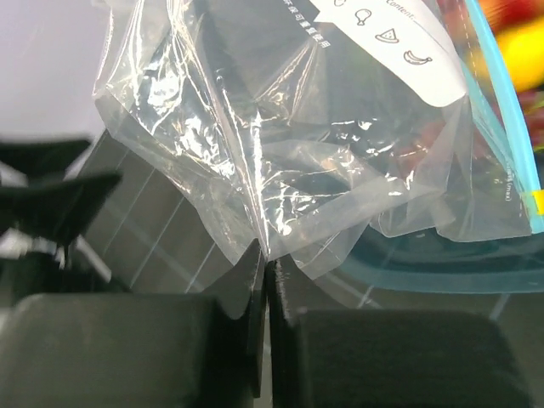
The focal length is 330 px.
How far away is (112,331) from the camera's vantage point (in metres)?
0.03

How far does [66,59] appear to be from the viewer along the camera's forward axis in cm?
65.8

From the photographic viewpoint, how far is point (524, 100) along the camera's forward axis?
300mm

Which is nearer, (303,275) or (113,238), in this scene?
(303,275)

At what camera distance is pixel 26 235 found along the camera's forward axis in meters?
0.29

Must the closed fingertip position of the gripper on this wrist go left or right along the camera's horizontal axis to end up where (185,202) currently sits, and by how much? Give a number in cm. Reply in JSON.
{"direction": "left", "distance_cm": 13.5}

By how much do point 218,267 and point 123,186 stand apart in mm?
289

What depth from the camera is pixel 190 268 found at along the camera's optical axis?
477 mm

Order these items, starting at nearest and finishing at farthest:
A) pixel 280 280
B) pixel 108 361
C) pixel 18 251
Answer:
pixel 108 361, pixel 280 280, pixel 18 251

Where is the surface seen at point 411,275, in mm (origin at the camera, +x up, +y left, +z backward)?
(-56, -108, -257)

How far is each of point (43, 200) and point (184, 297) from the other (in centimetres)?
30.9

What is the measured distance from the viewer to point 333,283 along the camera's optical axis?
0.37 metres

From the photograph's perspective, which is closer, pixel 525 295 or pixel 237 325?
pixel 237 325

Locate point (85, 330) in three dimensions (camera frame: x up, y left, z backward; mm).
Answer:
(-12, 18, -32)

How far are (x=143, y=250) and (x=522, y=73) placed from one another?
534mm

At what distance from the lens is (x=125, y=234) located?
572 millimetres

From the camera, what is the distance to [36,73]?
63.4cm

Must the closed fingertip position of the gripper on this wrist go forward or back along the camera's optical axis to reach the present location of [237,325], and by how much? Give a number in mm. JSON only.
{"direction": "back", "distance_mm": 106}

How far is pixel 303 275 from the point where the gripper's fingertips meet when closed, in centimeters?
5.6

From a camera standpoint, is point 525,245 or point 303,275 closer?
point 303,275

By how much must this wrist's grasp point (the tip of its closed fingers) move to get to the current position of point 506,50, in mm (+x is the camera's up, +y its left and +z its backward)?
(156, -213, -147)

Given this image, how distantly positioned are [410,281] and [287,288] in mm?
203

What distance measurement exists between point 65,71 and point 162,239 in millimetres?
429

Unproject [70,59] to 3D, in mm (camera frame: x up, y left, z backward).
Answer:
(290, 408, -662)

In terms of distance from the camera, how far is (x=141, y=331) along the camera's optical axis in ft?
0.10

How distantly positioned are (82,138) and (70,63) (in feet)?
1.33

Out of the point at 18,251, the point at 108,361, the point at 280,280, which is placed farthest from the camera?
the point at 18,251
